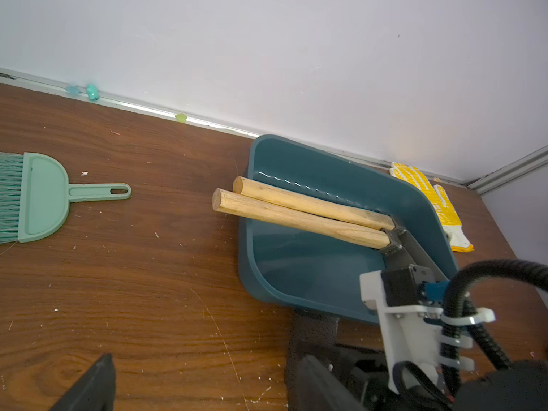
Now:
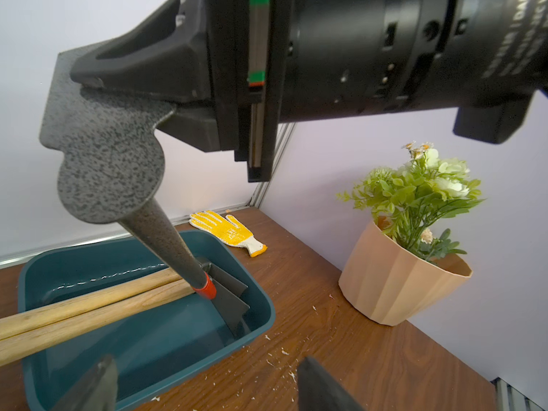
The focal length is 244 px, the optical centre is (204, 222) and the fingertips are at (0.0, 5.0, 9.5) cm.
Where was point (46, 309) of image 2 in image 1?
[272, 188]
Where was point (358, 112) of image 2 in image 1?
out of view
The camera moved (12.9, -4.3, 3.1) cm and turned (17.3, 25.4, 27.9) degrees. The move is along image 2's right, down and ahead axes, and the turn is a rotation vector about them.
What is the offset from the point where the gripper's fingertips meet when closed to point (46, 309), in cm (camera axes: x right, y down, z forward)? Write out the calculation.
Same point in image 1: (272, 188)
Lens distortion: small
Corrected for the turn = (272, 188) rotated by (-17.3, -25.4, -27.9) degrees = (160, 259)
Parallax in x = 160 - 46 = 114 px
Pixels from centre = 160 - 204 = -44 px
Depth = (focal length * move right - pixels from centre * move ahead) / parallax = (244 * 12.9 - (-44) * 3.1) / 114 = (3147.6 - (-136.4)) / 114 = 3284 / 114 = 28.8 cm
Right of the camera ≈ -18.6 cm
Down from the camera ≈ 9.5 cm
From the fingertips = (right, down, depth) - fingertips = (-18.6, 9.5, 28.8) - (0.0, 5.0, 9.5) = (-18.6, 4.5, 19.3) cm
Is that point where the fingertips would close? no
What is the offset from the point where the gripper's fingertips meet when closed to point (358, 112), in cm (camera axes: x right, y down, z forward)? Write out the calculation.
Same point in image 1: out of view, so can't triangulate
Depth ≈ 10.1 cm
Right of the camera ≈ 6.4 cm
Down from the camera ≈ -4.3 cm
From the fingertips = (right, down, depth) - fingertips = (6.4, -4.3, 10.1) - (0.0, 5.0, 9.5) = (6.4, -9.3, 0.6) cm
Is that point where the fingertips would close? no
